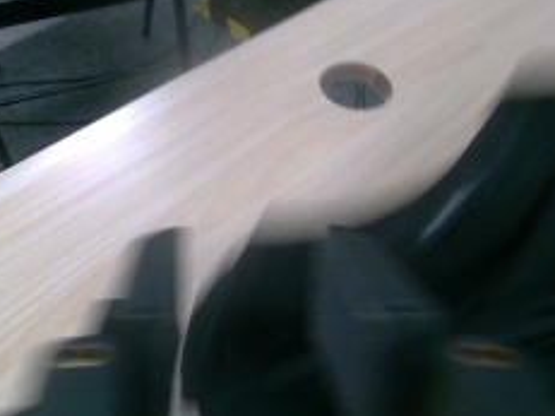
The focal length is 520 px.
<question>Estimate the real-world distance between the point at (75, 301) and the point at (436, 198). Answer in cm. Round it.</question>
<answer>20 centimetres</answer>
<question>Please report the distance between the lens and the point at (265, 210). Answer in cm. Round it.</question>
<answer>30 centimetres</answer>
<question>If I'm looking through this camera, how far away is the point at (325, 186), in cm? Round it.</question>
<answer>32 centimetres</answer>
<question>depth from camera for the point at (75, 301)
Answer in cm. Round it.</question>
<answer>25 centimetres</answer>
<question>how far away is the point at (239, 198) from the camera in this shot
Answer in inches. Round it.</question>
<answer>12 inches</answer>
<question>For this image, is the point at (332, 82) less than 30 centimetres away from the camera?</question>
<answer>no</answer>
